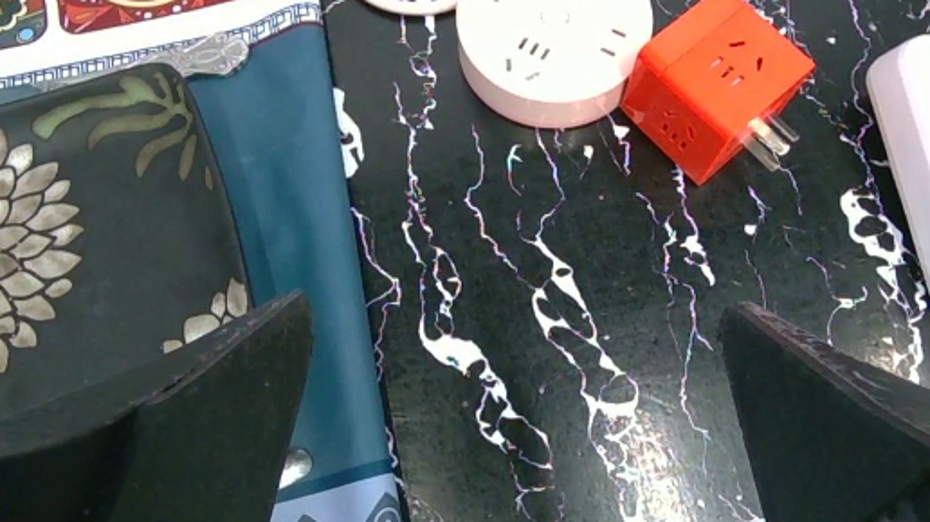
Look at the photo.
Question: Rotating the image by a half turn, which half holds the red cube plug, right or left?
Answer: left

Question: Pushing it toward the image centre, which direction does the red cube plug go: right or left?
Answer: left

